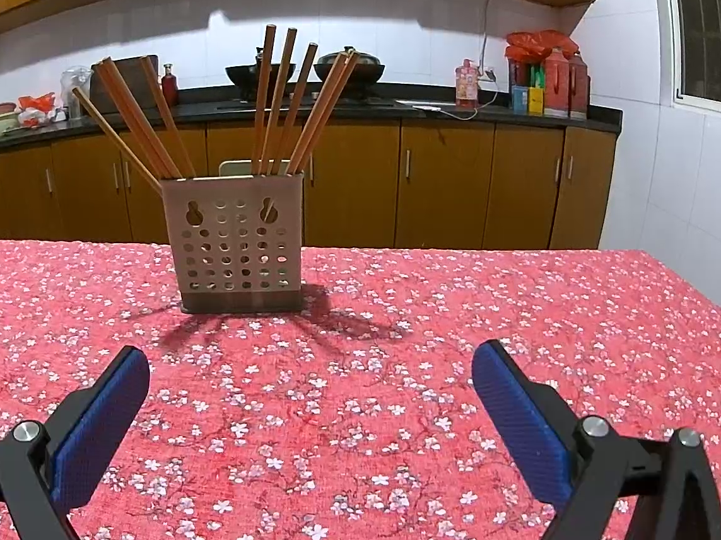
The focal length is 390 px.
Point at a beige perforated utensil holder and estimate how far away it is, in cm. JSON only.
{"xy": [233, 230], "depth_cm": 36.4}
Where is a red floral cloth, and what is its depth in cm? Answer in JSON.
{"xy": [310, 475], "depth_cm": 21.5}
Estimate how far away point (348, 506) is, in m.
0.192
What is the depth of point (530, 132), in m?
1.470
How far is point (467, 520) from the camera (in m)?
0.172
